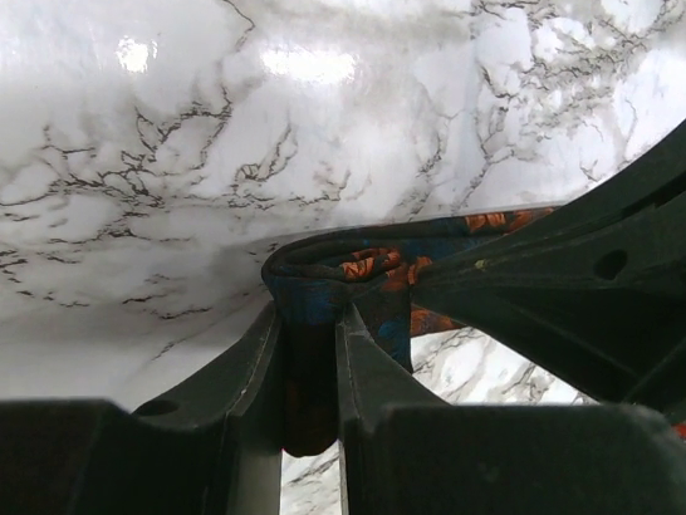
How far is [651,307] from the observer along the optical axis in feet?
0.455

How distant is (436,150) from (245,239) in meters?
0.099

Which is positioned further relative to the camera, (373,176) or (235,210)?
(373,176)

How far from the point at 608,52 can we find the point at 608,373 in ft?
0.705

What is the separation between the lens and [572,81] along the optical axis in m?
0.273

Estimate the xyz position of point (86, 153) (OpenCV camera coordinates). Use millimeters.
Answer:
(-73, -29, 137)

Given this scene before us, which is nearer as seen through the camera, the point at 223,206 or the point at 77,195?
the point at 77,195

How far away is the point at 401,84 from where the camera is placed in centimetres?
20.0

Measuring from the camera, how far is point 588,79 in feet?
0.926

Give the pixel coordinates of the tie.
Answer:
[367,264]

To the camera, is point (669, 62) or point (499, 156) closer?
point (499, 156)

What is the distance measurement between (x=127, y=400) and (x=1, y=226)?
0.222ft

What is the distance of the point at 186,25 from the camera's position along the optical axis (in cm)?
14.5

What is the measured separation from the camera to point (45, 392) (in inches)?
5.73

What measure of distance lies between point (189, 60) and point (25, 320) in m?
0.090

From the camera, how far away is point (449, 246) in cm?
21.3

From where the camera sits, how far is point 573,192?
30.1 centimetres

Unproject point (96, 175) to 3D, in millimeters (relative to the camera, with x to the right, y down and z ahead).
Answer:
(-71, -24, 140)
